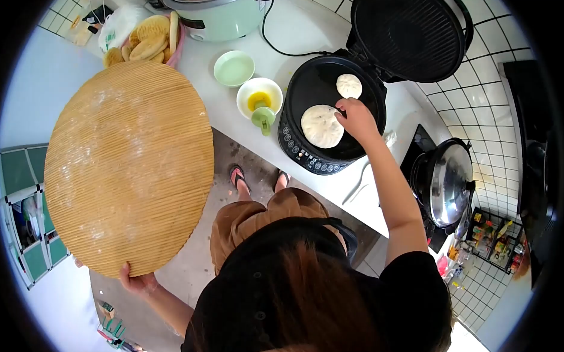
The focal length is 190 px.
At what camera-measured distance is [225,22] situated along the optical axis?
445mm

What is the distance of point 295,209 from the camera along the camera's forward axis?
0.45 m

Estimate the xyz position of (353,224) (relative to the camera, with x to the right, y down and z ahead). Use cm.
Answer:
(56.6, 38.2, 134.4)

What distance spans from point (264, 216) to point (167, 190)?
0.23 meters

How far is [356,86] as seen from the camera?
1.642 ft

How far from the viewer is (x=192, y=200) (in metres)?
0.31

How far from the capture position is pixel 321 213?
47.9 cm

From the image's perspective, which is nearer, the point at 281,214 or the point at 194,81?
the point at 281,214

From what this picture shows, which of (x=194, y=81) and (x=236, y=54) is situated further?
(x=194, y=81)

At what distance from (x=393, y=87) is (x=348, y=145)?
0.33 metres

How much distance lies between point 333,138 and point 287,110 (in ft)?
0.51

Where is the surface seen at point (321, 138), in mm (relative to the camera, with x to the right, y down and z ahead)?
(115, -108, 515)

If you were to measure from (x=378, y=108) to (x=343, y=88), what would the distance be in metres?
0.14

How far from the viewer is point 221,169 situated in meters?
1.25

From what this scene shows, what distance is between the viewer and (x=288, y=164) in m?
0.59

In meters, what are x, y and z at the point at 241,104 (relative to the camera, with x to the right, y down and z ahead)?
(-0.112, -0.202, 0.482)

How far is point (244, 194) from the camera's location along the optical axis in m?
1.18

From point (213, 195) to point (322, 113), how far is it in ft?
3.31

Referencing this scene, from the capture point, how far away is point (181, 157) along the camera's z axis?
0.31 meters

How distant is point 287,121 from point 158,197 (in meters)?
0.37
